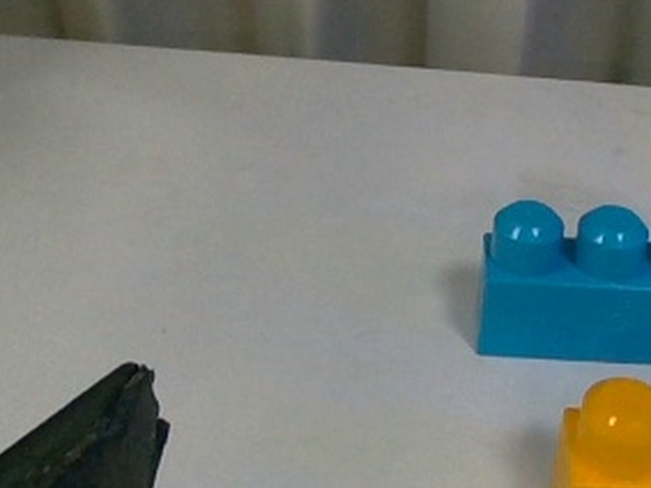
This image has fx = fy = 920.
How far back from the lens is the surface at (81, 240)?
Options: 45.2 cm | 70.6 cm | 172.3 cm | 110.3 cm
45.2 cm
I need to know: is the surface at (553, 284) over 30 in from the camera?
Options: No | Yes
No
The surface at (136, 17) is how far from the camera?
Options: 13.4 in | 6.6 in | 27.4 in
27.4 in
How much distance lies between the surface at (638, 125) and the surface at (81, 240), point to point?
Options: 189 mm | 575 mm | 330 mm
330 mm
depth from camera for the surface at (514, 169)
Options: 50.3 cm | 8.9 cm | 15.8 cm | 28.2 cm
50.3 cm
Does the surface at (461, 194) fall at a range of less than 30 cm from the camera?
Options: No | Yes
No
